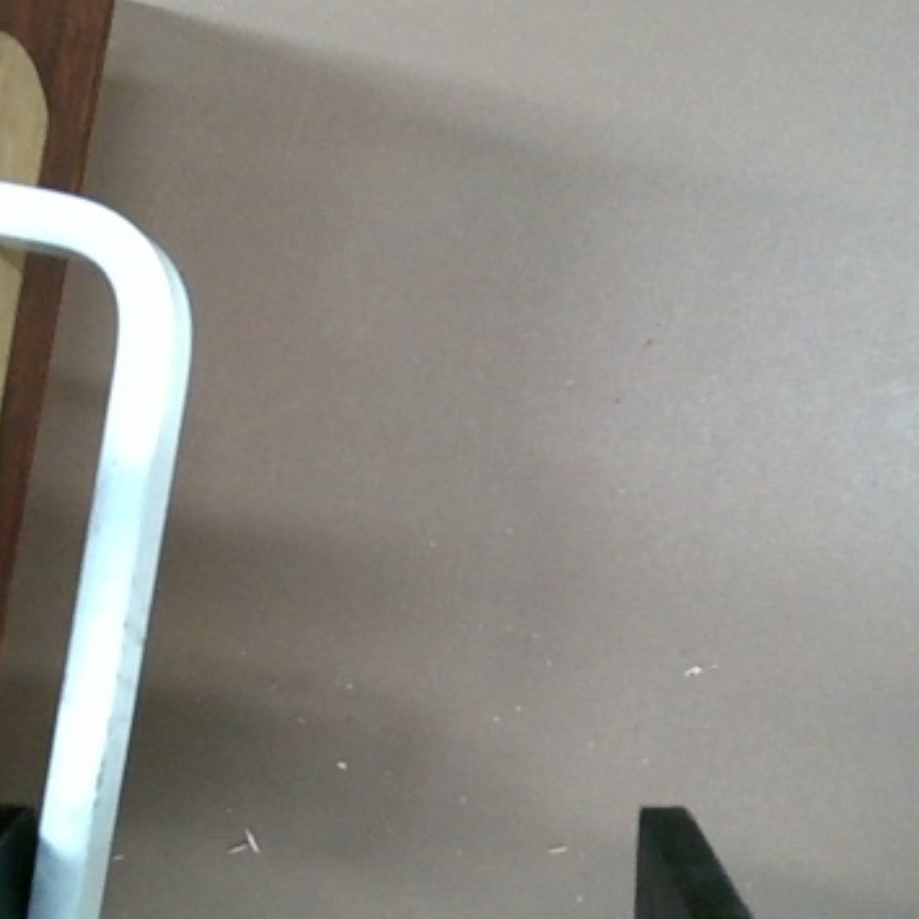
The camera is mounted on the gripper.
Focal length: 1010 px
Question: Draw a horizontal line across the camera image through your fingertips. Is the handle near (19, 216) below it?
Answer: No.

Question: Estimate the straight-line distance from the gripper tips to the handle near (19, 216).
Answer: Distance is 11.2 centimeters.

